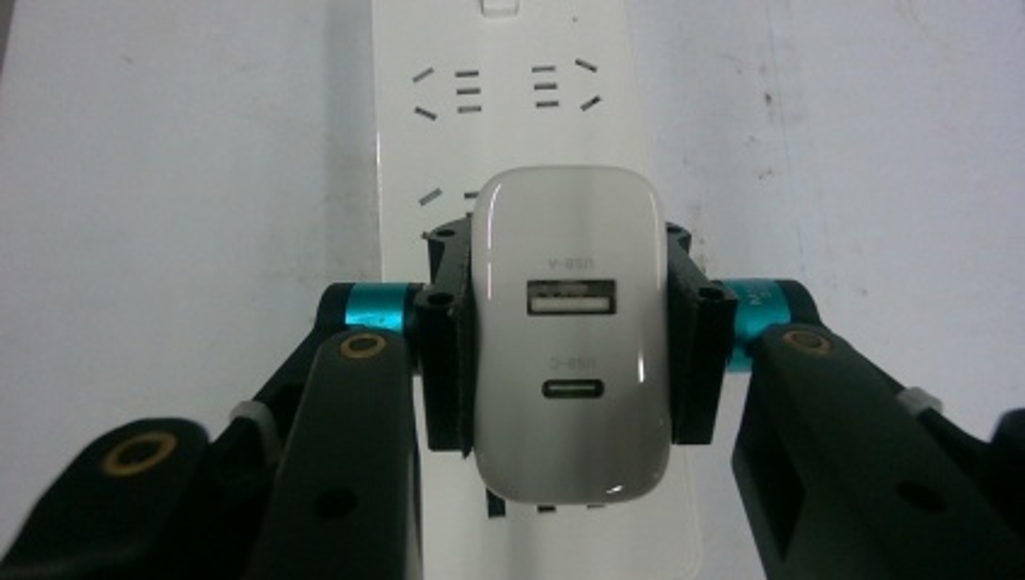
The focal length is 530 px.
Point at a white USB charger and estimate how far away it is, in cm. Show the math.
Location: (569, 346)
Opposite edges: (569, 167), (573, 503)
Span in pixels = sqrt((573 - 569)**2 + (503 - 167)**2) = 336 px
Physical span ~ 6.1 cm
Depth = focal length * physical span / span in pixels = 530 * 6.1 / 336 = 9.6 cm
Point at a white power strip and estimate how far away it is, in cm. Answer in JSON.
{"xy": [520, 109], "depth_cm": 17.0}
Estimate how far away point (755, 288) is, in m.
0.09
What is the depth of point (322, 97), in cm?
20.0
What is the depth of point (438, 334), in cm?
8.5
